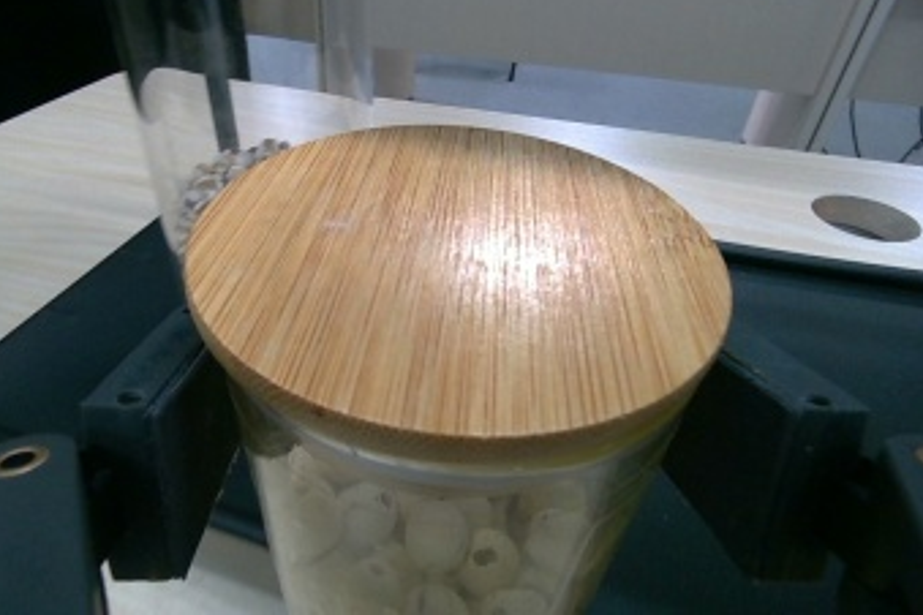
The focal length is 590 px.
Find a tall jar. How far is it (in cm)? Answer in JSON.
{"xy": [458, 289], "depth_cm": 7.3}
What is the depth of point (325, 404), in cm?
5.9
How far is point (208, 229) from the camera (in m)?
0.082
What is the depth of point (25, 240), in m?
0.357
